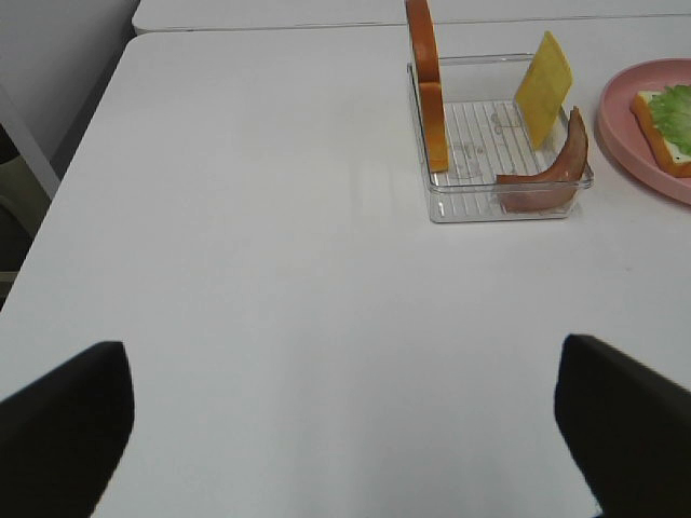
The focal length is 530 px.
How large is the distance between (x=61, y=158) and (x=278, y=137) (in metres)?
0.280

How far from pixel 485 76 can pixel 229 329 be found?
383mm

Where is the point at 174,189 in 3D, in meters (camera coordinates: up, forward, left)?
(0.044, 0.510, 0.161)

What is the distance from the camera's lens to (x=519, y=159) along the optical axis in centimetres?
52.2

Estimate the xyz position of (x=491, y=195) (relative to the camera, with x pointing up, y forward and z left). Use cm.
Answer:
(3.4, 45.3, -12.6)

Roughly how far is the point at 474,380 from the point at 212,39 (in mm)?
534

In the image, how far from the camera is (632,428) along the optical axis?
0.310ft

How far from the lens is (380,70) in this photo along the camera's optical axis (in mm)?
627

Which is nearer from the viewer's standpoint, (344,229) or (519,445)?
(519,445)

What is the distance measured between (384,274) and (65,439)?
35.3cm

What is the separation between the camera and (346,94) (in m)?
0.600

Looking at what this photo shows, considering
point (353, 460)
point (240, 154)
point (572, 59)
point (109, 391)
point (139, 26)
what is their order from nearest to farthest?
point (109, 391) → point (353, 460) → point (240, 154) → point (572, 59) → point (139, 26)

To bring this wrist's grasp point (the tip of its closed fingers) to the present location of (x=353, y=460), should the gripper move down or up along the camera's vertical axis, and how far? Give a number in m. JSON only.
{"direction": "down", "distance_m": 0.112}

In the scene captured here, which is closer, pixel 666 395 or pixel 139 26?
pixel 666 395

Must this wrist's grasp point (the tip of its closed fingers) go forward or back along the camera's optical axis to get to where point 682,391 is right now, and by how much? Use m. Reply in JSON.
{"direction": "back", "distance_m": 0.028}

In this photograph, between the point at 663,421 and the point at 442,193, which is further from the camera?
the point at 442,193

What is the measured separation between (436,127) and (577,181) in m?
0.123

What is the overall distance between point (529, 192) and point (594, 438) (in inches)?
14.38

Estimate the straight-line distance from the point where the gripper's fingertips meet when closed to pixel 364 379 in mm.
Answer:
268

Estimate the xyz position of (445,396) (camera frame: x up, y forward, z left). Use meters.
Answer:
(-0.111, 0.369, -0.070)

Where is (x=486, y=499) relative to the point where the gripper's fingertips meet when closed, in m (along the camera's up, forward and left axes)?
(-0.128, 0.205, -0.087)

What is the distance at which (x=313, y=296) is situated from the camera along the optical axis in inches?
16.78

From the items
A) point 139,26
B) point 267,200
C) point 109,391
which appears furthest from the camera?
point 139,26

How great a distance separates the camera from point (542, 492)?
12.92 inches

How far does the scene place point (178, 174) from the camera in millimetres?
523

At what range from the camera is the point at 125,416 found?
0.118 meters

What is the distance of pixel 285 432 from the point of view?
0.357 meters
